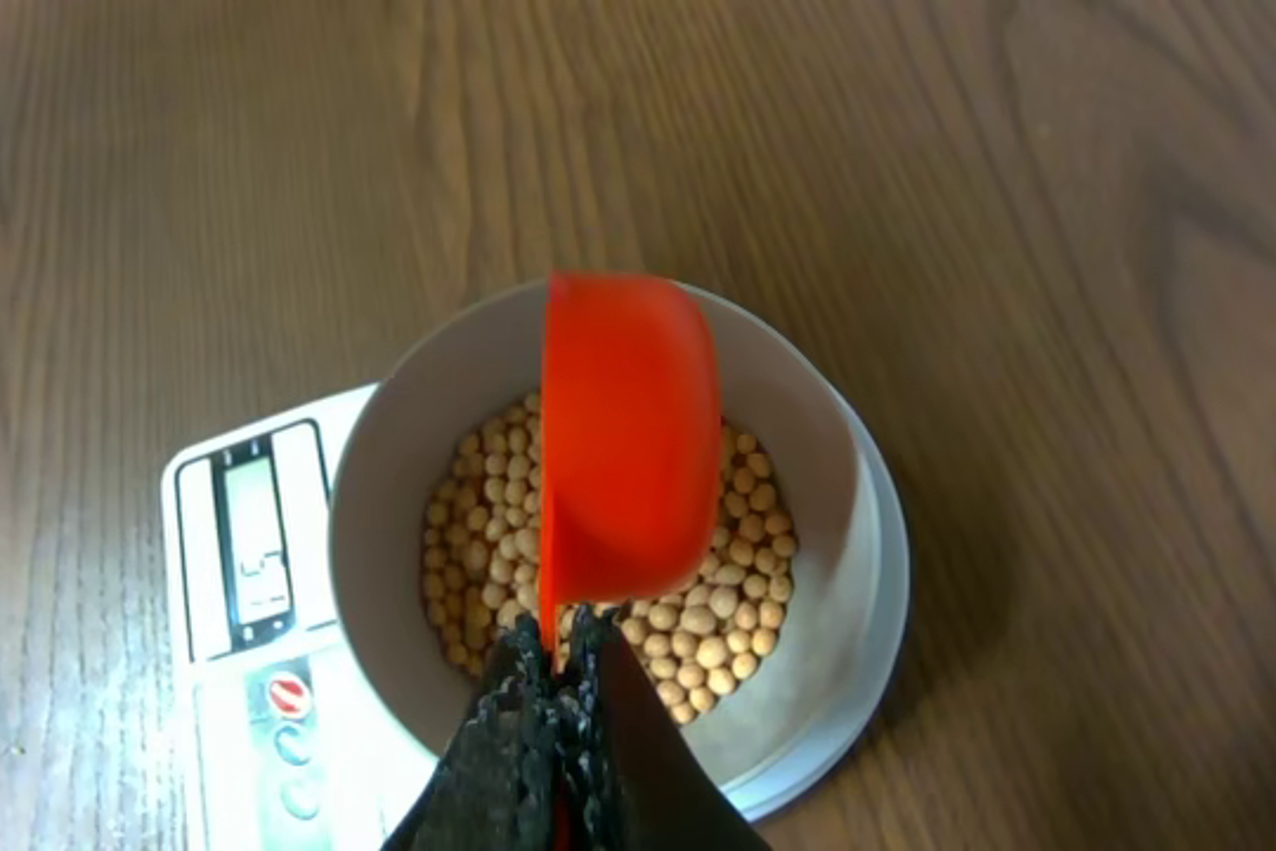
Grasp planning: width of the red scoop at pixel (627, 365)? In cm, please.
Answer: approximately 3.0 cm
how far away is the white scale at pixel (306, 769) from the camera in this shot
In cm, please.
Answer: approximately 21.8 cm
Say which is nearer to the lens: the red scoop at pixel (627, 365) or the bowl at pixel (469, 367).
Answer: the red scoop
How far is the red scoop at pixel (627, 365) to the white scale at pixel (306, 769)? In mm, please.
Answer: approximately 164 mm
